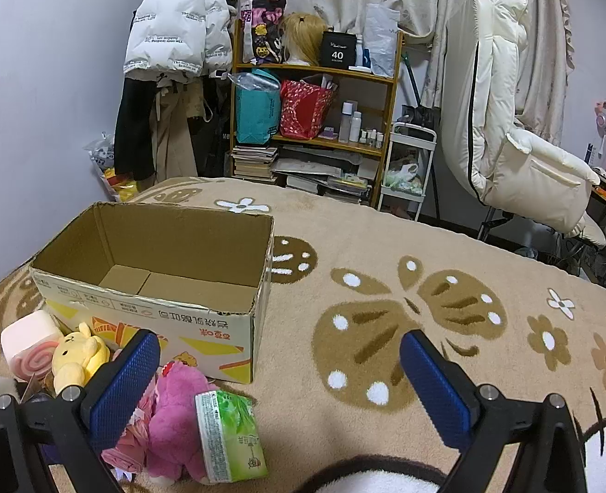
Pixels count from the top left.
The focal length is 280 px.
Seen from the camera, pixel (390, 29) lies at a depth of 34.3 inches.
Pixel (450, 195) sits 54.0 inches from the camera.
Pixel (169, 118) is at a depth of 41.2 inches.
Pixel (132, 297) sits 7.6 inches from the camera.
Given pixel (427, 312) and pixel (467, 284), the farther one from the lens is pixel (467, 284).
Looking through the camera, pixel (120, 253) is about 13.7 inches away.
In the real scene, pixel (132, 297) and pixel (427, 312) are separated by 14.1 inches, point to point.
